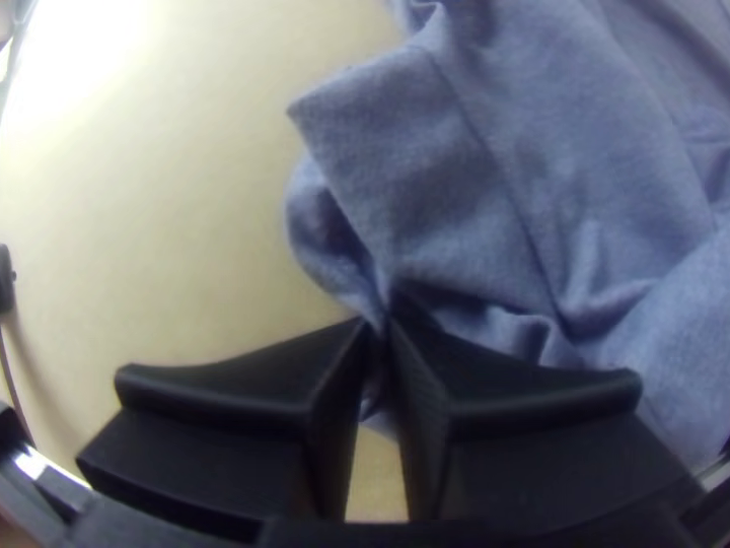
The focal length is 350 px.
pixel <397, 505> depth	121 mm.
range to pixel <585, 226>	98 mm.
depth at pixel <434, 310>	109 mm.
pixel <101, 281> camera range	128 mm.
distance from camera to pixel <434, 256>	101 mm.
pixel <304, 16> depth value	116 mm.
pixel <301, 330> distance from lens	120 mm.
